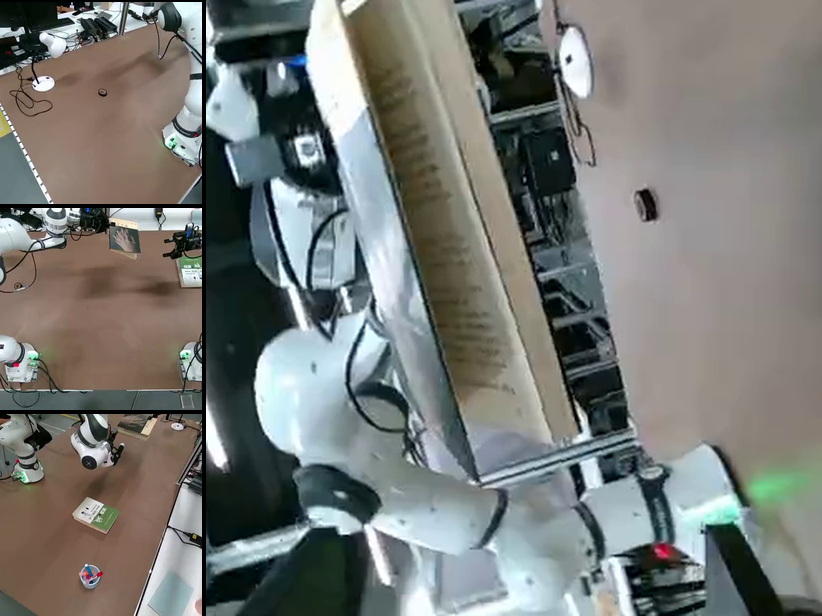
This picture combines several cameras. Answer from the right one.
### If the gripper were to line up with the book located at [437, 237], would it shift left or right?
left

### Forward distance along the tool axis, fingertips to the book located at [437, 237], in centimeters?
14.9

